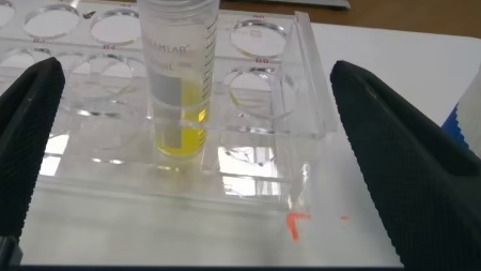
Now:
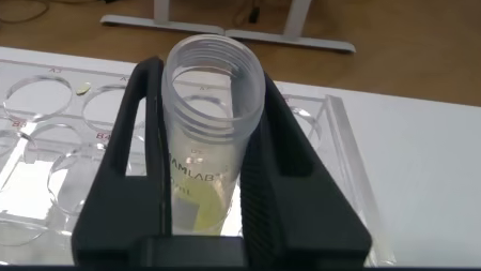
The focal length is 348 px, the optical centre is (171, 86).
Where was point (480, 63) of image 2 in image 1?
[473, 16]
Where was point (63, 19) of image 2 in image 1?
out of view
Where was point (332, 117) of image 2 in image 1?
[299, 26]
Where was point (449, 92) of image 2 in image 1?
hidden
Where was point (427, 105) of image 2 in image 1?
[397, 34]
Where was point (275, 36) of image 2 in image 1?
out of view
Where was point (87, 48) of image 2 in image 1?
hidden
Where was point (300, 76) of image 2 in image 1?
hidden
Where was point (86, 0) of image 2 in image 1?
out of view
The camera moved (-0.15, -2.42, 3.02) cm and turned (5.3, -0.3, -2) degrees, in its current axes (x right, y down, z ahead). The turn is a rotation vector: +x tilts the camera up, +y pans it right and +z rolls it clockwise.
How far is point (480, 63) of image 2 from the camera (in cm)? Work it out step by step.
In image 1: (473, 16)
Lens distortion: small
With the camera's turn undone = (473, 16) rotated by (-5.3, 0.3, 2) degrees = (474, 59)
Shift in x = 474 - 480 = -6 px, too small to triangulate
Depth: about 154.6 cm
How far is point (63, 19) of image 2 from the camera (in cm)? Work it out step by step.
In image 1: out of view, so can't triangulate
Depth: about 170.5 cm
